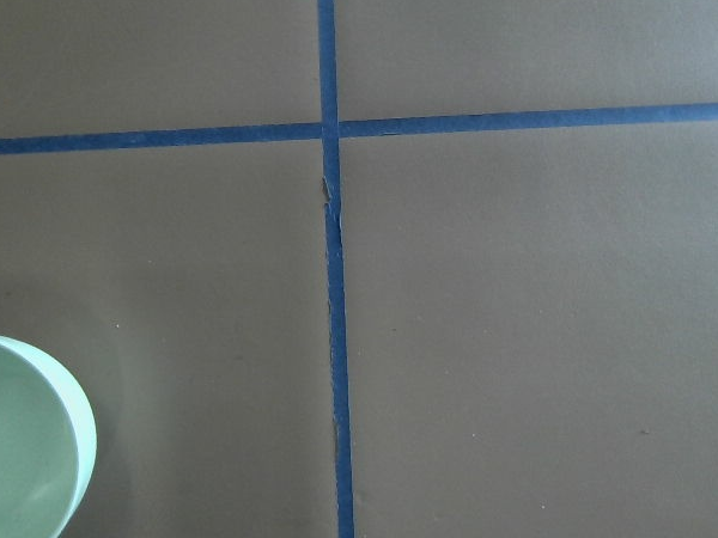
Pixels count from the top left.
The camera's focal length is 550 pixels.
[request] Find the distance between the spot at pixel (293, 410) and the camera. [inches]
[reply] about 13.7 in
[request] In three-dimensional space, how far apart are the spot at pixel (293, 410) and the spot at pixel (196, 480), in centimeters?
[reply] about 7.6 cm
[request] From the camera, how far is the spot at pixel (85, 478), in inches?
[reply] about 12.2 in
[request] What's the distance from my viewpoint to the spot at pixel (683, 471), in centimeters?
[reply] about 33.7 cm
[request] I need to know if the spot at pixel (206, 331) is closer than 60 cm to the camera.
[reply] yes
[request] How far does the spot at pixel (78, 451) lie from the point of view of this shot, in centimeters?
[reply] about 29.7 cm
